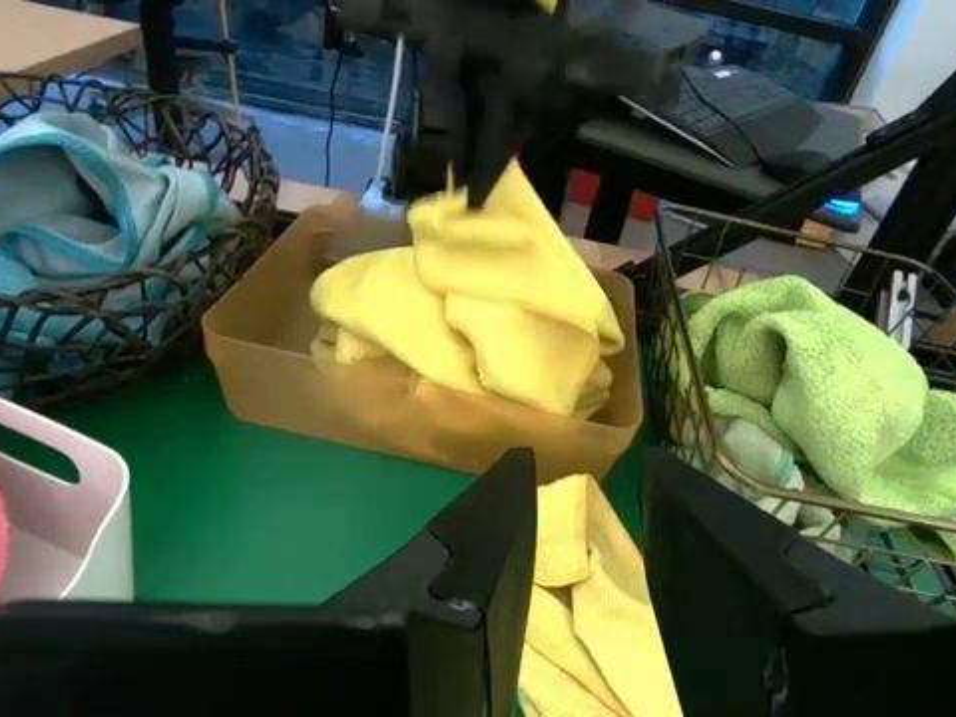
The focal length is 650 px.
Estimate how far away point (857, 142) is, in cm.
98.3
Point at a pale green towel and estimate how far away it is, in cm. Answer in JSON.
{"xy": [803, 367], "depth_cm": 31.0}
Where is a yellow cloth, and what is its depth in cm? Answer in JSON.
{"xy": [478, 305], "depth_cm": 36.2}
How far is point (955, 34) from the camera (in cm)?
244.4
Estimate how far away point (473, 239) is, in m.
0.359
